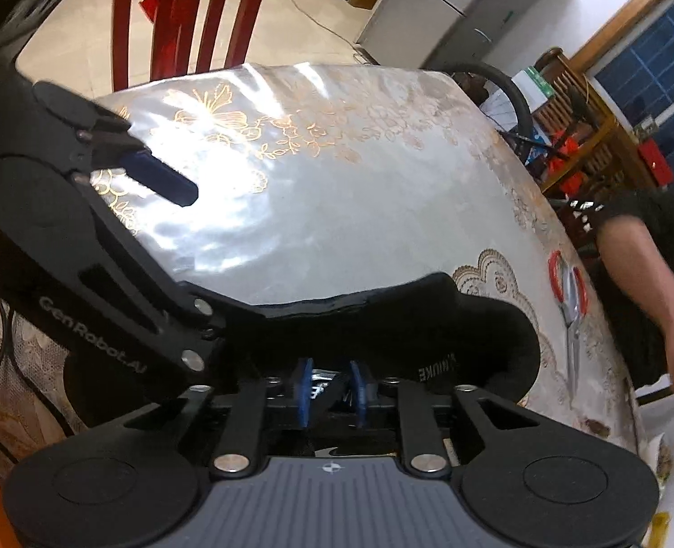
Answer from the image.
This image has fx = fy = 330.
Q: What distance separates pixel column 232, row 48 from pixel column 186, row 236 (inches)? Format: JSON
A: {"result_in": 29.2}
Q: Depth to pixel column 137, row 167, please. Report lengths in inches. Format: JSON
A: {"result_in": 6.1}
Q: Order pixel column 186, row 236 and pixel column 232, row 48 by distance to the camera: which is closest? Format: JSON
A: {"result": "pixel column 186, row 236"}
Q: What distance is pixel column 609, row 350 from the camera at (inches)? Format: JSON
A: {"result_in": 17.4}
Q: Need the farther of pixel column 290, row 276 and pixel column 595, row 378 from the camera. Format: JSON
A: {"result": "pixel column 595, row 378"}
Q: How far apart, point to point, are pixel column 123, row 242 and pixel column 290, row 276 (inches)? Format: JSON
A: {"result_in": 6.8}
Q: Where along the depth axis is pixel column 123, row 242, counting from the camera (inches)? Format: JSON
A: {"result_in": 3.5}
